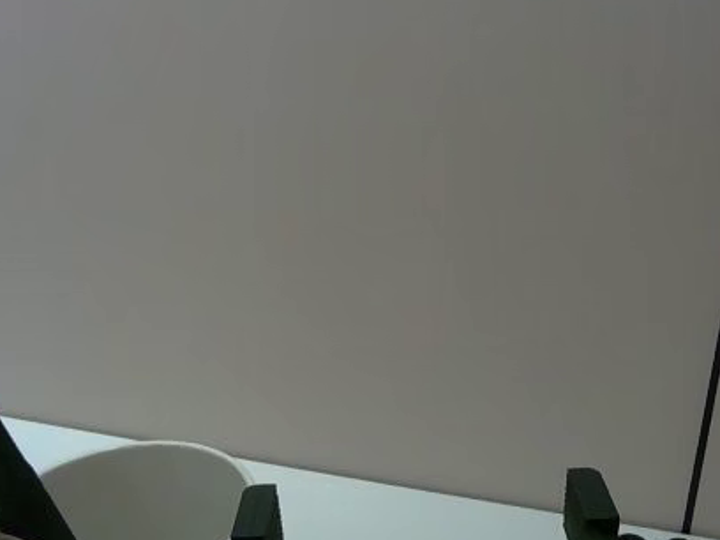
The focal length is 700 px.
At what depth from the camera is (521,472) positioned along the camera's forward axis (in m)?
0.404

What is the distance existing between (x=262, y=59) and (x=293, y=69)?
0.018m

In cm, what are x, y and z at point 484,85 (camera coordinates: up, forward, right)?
(9.0, 33.8, 6.1)

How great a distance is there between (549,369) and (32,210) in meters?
0.333

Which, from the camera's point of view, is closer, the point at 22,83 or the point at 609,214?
the point at 609,214

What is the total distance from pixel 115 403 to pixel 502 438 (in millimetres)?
266

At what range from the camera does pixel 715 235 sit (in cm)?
32.5

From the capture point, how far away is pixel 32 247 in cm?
46.4

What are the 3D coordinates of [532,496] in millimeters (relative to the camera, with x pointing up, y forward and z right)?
(-137, 407, 104)

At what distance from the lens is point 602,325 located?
0.358 meters

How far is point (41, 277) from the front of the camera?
1.543ft

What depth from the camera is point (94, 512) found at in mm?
269

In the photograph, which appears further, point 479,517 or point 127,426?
point 127,426

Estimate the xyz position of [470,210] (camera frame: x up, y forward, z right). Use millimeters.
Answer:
(31, 361, 58)

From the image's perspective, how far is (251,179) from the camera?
397mm

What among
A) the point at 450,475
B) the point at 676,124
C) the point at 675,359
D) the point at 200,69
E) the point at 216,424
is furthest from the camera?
the point at 216,424

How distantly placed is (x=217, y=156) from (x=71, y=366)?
7.78 inches

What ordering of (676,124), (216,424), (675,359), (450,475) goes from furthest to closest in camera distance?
(216,424) > (450,475) > (675,359) > (676,124)

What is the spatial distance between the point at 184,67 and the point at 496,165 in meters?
0.178

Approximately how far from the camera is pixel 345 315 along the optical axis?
0.407 metres

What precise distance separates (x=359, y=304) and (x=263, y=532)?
10.16 inches

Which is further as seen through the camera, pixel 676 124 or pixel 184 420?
pixel 184 420

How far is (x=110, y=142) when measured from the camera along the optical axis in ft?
1.374
